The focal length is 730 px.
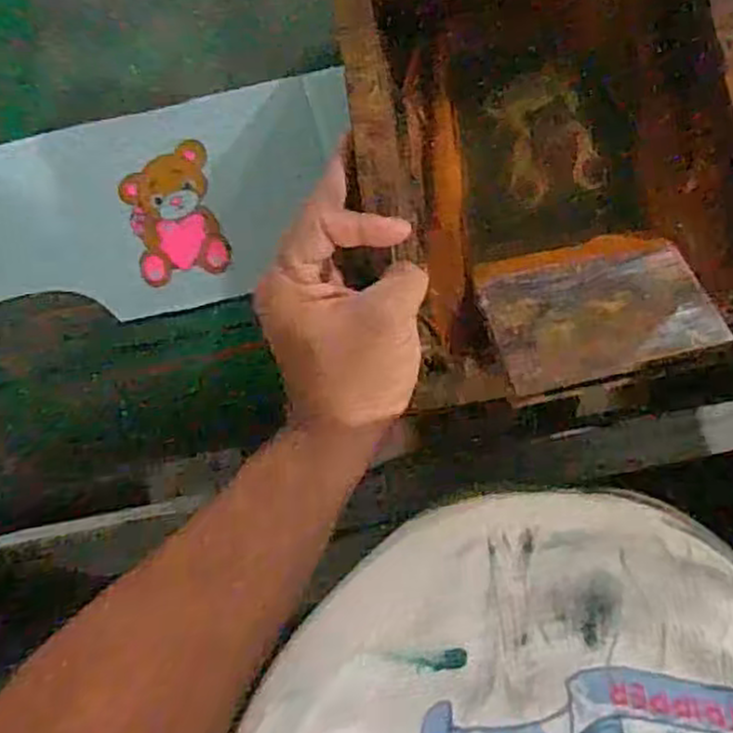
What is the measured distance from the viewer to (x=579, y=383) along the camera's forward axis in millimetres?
370

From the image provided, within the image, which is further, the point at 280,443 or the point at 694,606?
the point at 280,443

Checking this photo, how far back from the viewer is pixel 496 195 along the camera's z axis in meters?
0.444

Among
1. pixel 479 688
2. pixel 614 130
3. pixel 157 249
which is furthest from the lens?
pixel 157 249

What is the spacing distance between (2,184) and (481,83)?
0.321m

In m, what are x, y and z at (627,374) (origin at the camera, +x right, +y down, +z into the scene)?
(0.133, 0.002, 0.367)

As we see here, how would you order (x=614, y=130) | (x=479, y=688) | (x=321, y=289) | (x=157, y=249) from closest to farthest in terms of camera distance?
(x=479, y=688), (x=321, y=289), (x=614, y=130), (x=157, y=249)

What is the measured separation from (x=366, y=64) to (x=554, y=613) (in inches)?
11.69

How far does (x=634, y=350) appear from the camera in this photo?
37.1cm

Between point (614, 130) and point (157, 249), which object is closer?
point (614, 130)

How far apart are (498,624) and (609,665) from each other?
4.5 cm

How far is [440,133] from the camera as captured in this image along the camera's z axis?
0.440m

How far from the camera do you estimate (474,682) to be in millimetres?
296

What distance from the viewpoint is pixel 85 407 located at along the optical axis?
0.493 m

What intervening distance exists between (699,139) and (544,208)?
0.325ft

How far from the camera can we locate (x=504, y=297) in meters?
0.414

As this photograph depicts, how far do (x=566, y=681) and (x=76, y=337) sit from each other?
1.175 feet

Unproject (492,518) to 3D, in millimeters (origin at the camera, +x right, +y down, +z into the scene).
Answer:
(64, 72, 375)

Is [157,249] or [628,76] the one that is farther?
[157,249]

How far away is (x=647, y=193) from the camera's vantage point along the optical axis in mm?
420

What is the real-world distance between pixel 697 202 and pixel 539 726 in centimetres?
28.6

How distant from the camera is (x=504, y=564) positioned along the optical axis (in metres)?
0.340

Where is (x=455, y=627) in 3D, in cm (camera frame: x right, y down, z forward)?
(3.8, 10.4, 31.9)
